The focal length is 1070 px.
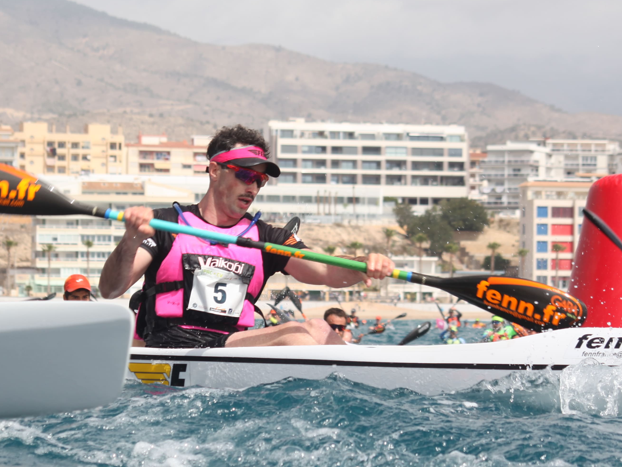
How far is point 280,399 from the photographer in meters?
5.99

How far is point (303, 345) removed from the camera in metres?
6.82

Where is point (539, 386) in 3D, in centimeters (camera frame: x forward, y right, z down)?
(649, 138, 93)

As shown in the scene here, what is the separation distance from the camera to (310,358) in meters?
6.78

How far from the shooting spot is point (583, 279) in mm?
11058

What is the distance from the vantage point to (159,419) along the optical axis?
553cm

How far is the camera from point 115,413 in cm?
579

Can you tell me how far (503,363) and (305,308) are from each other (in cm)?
5599

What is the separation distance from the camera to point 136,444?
4.87m

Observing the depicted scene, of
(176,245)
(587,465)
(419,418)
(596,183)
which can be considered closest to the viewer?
(587,465)

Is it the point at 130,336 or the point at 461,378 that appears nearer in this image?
the point at 130,336

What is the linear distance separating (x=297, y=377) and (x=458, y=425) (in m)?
1.59

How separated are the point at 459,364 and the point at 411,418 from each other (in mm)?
1337

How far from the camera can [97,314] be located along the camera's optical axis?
179 inches

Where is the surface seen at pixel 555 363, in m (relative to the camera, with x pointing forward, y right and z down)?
(6.56, 1.49, 0.79)

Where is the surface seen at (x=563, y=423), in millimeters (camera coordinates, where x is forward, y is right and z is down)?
(5655, 1331, 1006)

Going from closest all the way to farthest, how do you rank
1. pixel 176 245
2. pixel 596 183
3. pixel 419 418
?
1. pixel 419 418
2. pixel 176 245
3. pixel 596 183

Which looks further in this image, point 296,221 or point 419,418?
point 296,221

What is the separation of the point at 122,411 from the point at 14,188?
1.37m

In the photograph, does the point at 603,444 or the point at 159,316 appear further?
the point at 159,316

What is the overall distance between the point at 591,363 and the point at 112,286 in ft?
9.52

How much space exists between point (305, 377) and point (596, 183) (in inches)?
208

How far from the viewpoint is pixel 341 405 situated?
5765 millimetres
